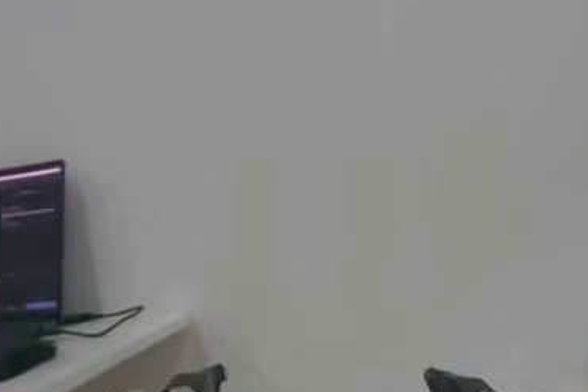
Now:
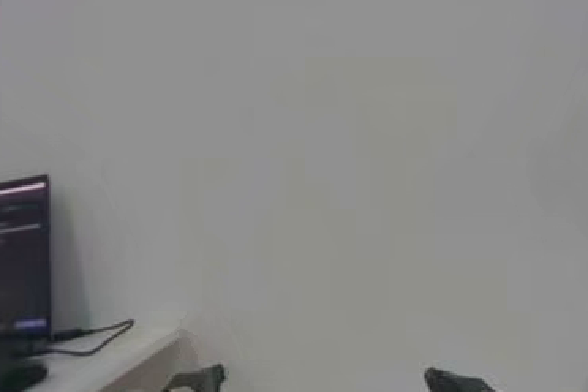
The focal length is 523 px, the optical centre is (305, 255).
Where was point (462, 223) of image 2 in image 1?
[473, 220]
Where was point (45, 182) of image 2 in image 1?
[60, 167]
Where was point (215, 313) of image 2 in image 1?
[223, 302]
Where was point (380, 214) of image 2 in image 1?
[390, 208]
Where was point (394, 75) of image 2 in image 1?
[409, 70]
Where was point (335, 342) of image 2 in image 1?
[342, 335]
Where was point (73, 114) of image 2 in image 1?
[91, 101]
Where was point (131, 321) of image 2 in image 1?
[141, 307]
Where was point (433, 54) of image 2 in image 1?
[450, 50]
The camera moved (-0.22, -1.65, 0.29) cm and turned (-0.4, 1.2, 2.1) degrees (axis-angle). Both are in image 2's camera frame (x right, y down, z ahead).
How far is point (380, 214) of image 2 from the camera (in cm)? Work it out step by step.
Match in image 1: (390, 208)
Lens distortion: small
Corrected for the turn = (390, 208) rotated by (0.4, -1.2, -2.1) degrees = (377, 202)
Parallax in y = 202 - 214 = -12 px
Pixels from centre = 202 - 255 = -53 px
Depth = (focal length × move down - pixels from centre × move ahead) / parallax = (523 × (-1.65) - (-53) × 0.29) / (-12) = (-862.95 - (-15.37)) / (-12) = -847.58 / (-12) = 70.6 cm
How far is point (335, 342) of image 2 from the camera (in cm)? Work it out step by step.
Match in image 1: (342, 335)
Lens distortion: small
Corrected for the turn = (342, 335) rotated by (0.4, -1.2, -2.1) degrees = (334, 330)
Parallax in y = 330 - 342 = -12 px
Pixels from centre = 330 - 255 = 75 px
Depth = (focal length × move down - pixels from centre × move ahead) / parallax = (523 × (-1.65) - 75 × 0.29) / (-12) = (-862.95 - 21.75) / (-12) = -884.7 / (-12) = 73.7 cm
